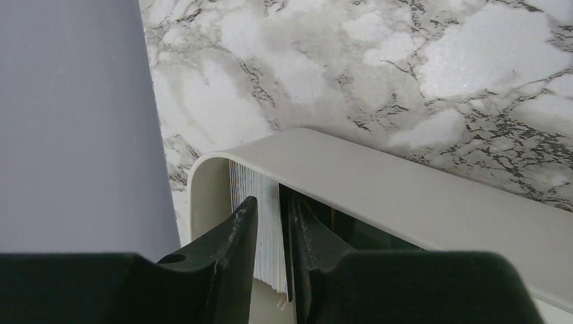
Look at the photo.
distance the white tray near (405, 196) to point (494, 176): 6.3 centimeters
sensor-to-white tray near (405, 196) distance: 12.3 centimeters
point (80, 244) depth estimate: 29.2 centimeters
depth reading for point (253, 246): 12.5 centimeters
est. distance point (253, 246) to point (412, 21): 13.7 centimeters
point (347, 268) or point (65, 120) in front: point (347, 268)
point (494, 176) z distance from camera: 14.9 centimeters
